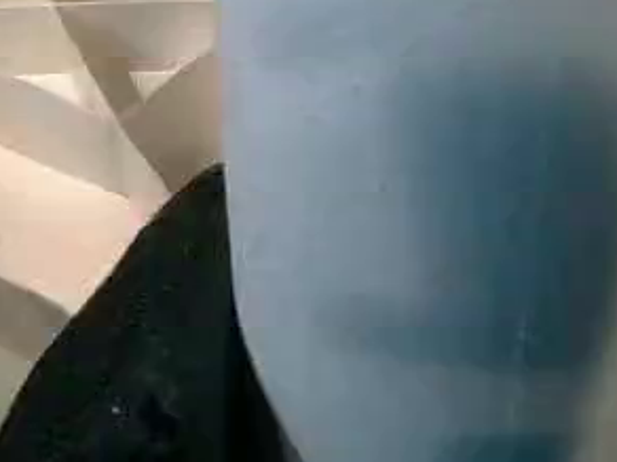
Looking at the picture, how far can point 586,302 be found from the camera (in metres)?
0.064

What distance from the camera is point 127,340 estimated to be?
0.072m

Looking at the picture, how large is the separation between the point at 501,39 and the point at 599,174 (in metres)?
0.013

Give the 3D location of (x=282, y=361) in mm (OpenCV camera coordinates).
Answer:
(-2, 11, 73)

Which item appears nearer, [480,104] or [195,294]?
[480,104]

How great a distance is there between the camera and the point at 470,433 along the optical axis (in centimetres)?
6.9

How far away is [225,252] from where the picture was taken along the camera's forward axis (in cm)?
8.2

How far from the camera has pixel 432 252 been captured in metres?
0.062

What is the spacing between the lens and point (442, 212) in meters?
0.060

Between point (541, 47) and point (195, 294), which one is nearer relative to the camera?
point (541, 47)

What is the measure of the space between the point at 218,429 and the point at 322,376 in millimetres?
10

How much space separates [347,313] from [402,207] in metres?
0.011

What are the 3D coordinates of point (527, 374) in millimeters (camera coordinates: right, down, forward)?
(17, 11, 66)

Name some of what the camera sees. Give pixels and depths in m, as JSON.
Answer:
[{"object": "held leg", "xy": [493, 41], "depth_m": 0.054}]

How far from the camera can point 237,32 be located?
64mm

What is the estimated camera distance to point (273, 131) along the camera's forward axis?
64mm
